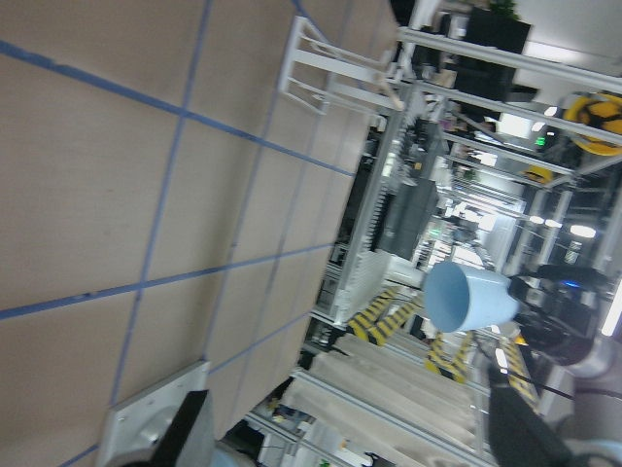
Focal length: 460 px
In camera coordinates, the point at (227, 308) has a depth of 96.7 cm.
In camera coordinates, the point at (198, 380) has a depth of 91.5 cm.
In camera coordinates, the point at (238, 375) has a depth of 112.3 cm.
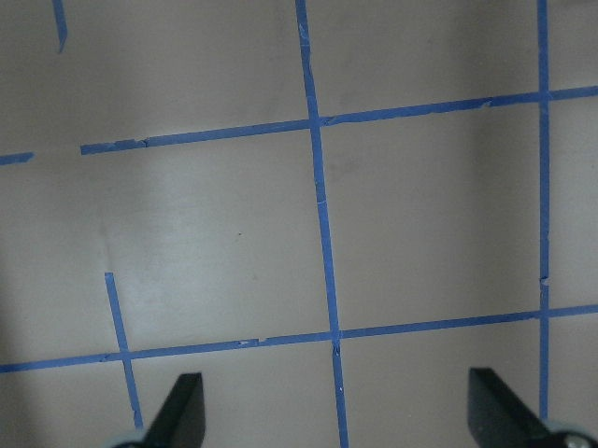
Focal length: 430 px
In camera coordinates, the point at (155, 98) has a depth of 44.7 cm.
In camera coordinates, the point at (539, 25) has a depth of 42.9 cm.
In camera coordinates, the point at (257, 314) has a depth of 49.9 cm.
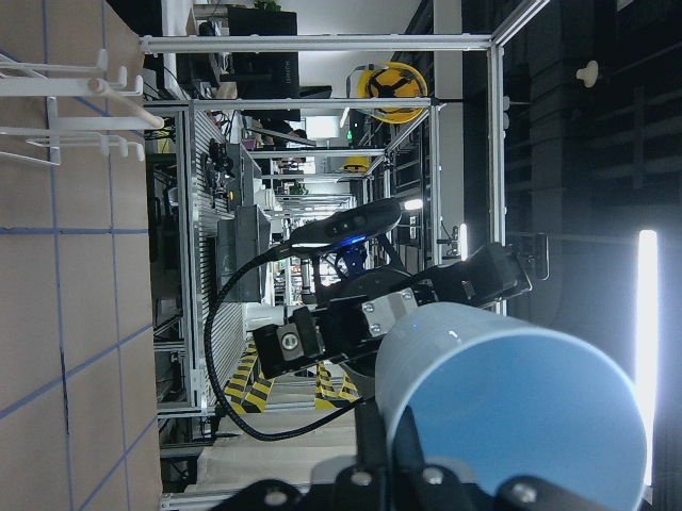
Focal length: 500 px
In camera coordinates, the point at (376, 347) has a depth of 27.6 cm.
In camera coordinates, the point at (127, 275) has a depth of 107.8 cm.
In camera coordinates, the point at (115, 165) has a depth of 106.4 cm.
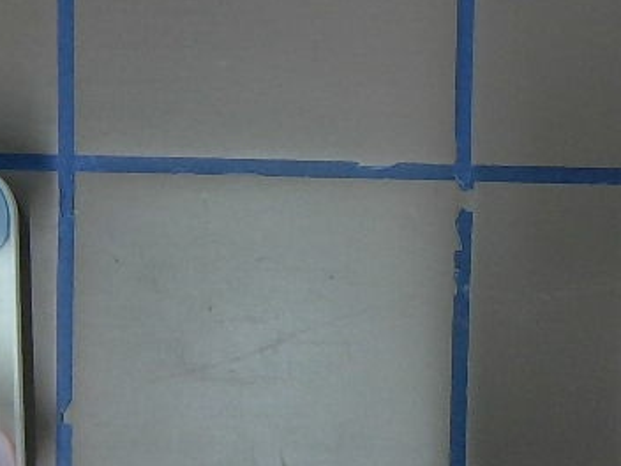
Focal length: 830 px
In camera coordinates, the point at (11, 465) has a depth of 51.6 cm.
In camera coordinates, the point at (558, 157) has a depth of 47.2 cm.
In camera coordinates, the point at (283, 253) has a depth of 50.0 cm.
